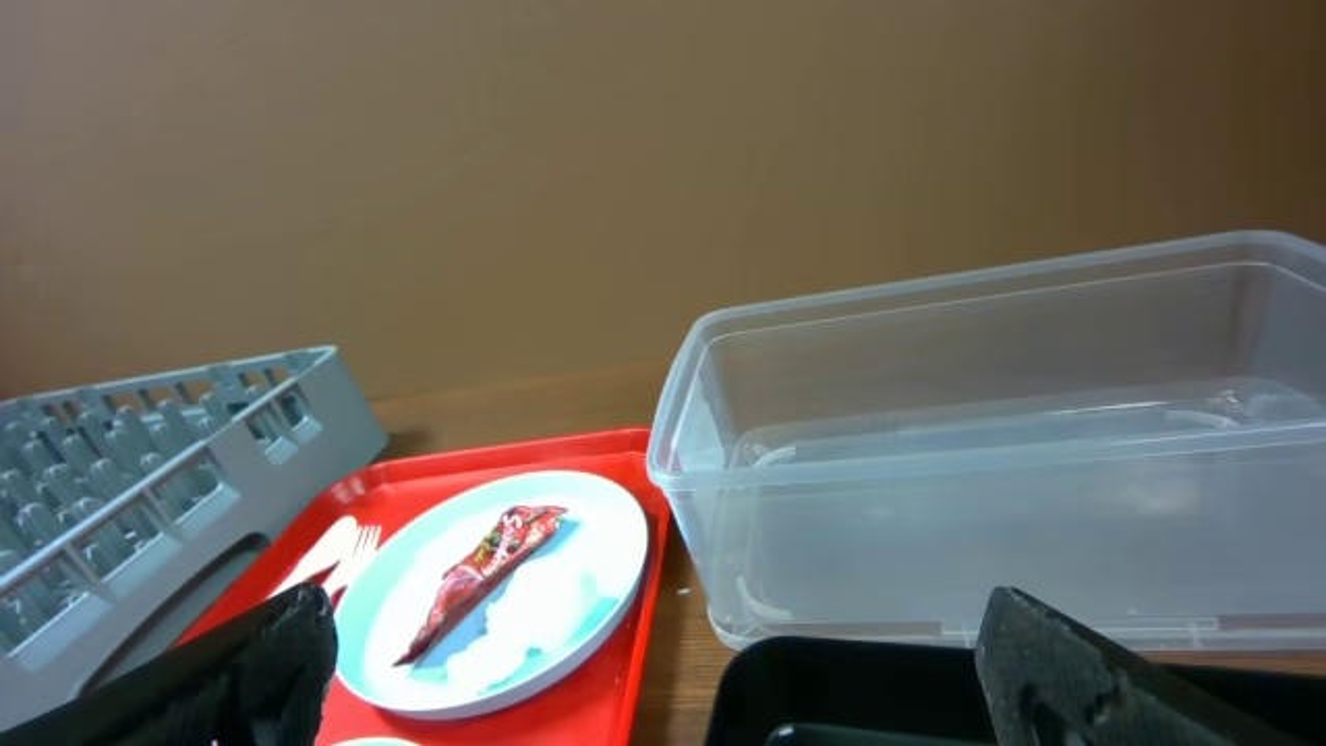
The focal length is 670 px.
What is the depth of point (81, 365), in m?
0.806
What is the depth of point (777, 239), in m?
0.573
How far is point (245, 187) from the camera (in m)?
0.649
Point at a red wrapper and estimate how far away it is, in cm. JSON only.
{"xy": [527, 525], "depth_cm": 42.7}
